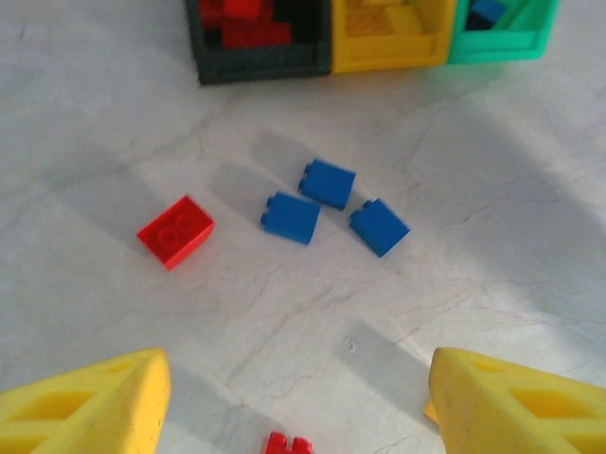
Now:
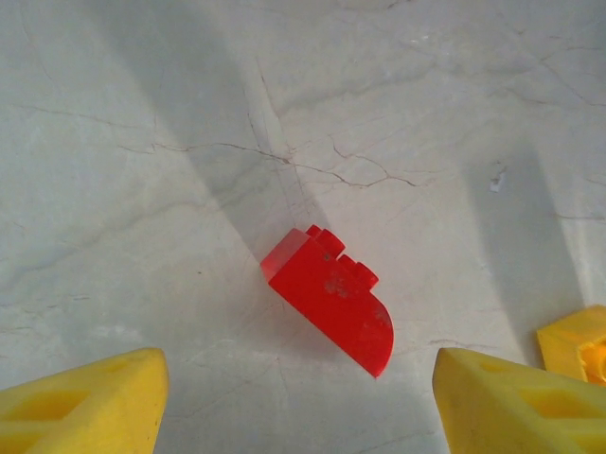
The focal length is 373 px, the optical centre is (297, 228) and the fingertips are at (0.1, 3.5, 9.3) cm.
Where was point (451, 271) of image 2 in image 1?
[358, 408]
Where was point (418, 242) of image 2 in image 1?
[331, 404]
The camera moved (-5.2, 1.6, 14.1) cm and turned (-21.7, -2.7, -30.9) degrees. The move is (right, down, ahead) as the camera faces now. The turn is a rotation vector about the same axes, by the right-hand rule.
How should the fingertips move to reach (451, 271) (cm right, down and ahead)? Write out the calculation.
In image 1: (358, 408)
Lens distortion: small
Without the rotation = (358, 408) rotated by (21.7, 2.7, 30.9) degrees = (312, 270)
Disparity in x = 312 - 451 = -139 px
Pixels from centre = 312 - 297 = 15 px
Depth = (focal length × move right - pixels from centre × move ahead) / disparity = (373 × (-5.2) - 15 × 14.1) / (-139) = (-1939.6 - 211.5) / (-139) = -2151.1 / (-139) = 15.5 cm
Right of the camera = (x - centre x) × depth / focal length = (451 - 297) × 15.5 / 373 = 6.4 cm
Down from the camera = (y - centre y) × depth / focal length = (271 - 228) × 15.5 / 373 = 1.8 cm
Offset = (right, down, depth) - fingertips = (6.4, 1.8, 15.5) - (0.1, 3.5, 9.3) = (6.3, -1.7, 6.2) cm
Between the fingers? no
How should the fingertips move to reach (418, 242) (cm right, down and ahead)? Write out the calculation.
In image 1: (331, 404)
Lens distortion: small
Without the rotation = (331, 404) rotated by (21.7, 2.7, 30.9) degrees = (293, 255)
Disparity in x = 293 - 418 = -125 px
Pixels from centre = 293 - 297 = -4 px
Depth = (focal length × move right - pixels from centre × move ahead) / disparity = (373 × (-5.2) - (-4) × 14.1) / (-125) = (-1939.6 - (-56.4)) / (-125) = -1883.2 / (-125) = 15.1 cm
Right of the camera = (x - centre x) × depth / focal length = (418 - 297) × 15.1 / 373 = 4.9 cm
Down from the camera = (y - centre y) × depth / focal length = (242 - 228) × 15.1 / 373 = 0.6 cm
Offset = (right, down, depth) - fingertips = (4.9, 0.6, 15.1) - (0.1, 3.5, 9.3) = (4.8, -2.9, 5.8) cm
Between the fingers? no
